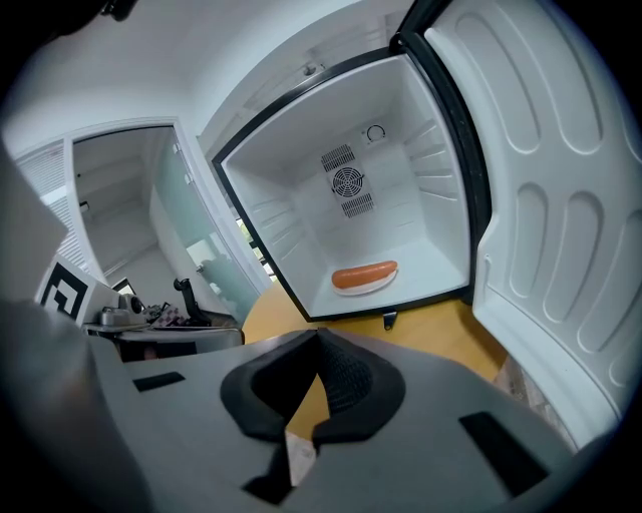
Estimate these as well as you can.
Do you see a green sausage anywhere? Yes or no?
no
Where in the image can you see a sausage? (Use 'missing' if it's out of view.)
(364, 275)
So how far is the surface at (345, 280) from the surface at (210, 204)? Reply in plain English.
Around 127.6 centimetres.
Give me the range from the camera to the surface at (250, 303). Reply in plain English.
148.3 centimetres.
